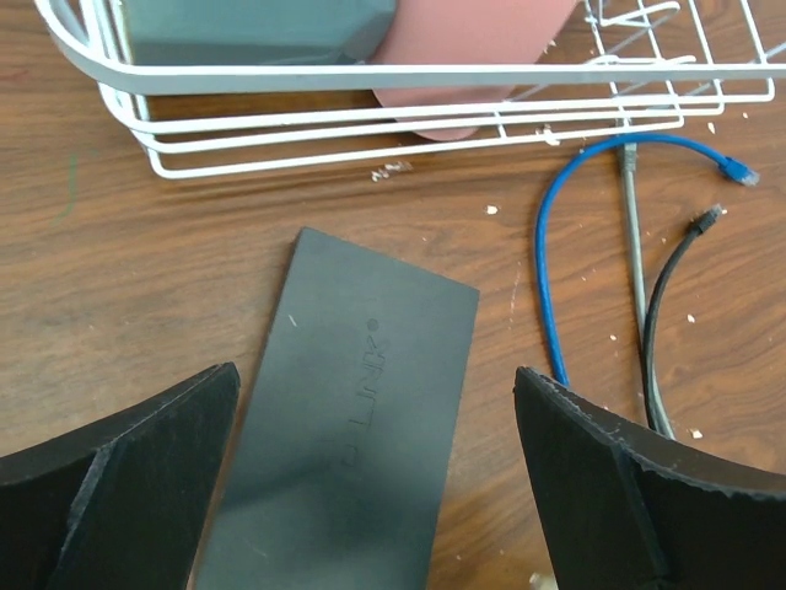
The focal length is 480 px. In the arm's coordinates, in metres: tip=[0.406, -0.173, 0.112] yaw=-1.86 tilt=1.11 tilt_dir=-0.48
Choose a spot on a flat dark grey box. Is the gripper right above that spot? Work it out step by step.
Flat dark grey box: at (357, 419)
Spot straight below the gripper: (322, 388)
Offset right in the image: about 0.017 m
Offset up in the image: about -0.013 m
Image right, in the arm's axes = (cos(yaw), sin(yaw)) = (cos(-1.86), sin(-1.86)) = (-0.285, -0.958)
Image up, in the arm's axes = (-sin(yaw), cos(yaw)) = (0.958, -0.285)
Move = offset right * image right + offset up * image up = 0.017 * (-0.285, -0.958) + (-0.013) * (0.958, -0.285) = (-0.017, -0.013) m
Target = tip + move = (0.406, -0.173) + (-0.017, -0.013) = (0.389, -0.186) m
Length of the move = sqrt((-0.017)^2 + (-0.013)^2) = 0.021 m
Lined up (within 0.02 m)? 0.021 >= 0.02, so no
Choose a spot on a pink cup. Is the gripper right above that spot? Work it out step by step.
Pink cup: at (467, 51)
Spot straight below the gripper: (322, 388)
Offset right in the image: about 0.044 m
Offset up in the image: about 0.142 m
Image right, in the arm's axes = (cos(yaw), sin(yaw)) = (cos(-1.86), sin(-1.86)) = (-0.285, -0.958)
Image up, in the arm's axes = (-sin(yaw), cos(yaw)) = (0.958, -0.285)
Move = offset right * image right + offset up * image up = 0.044 * (-0.285, -0.958) + 0.142 * (0.958, -0.285) = (0.123, -0.083) m
Target = tip + move = (0.406, -0.173) + (0.123, -0.083) = (0.529, -0.256) m
Length of the move = sqrt(0.123^2 + (-0.083)^2) = 0.148 m
Lined up (within 0.02 m)? 0.148 >= 0.02, so no
